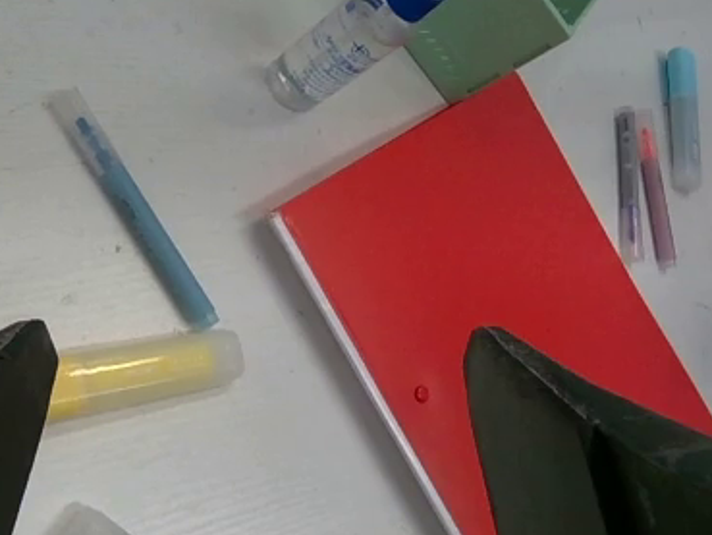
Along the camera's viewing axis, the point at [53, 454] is 28.2cm out.
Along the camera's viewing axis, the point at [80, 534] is 27.9cm out.
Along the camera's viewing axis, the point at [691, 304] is 57.0cm out.
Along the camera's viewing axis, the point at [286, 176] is 38.0cm out.
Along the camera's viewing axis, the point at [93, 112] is 32.4cm out.
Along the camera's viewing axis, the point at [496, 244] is 44.6cm out.
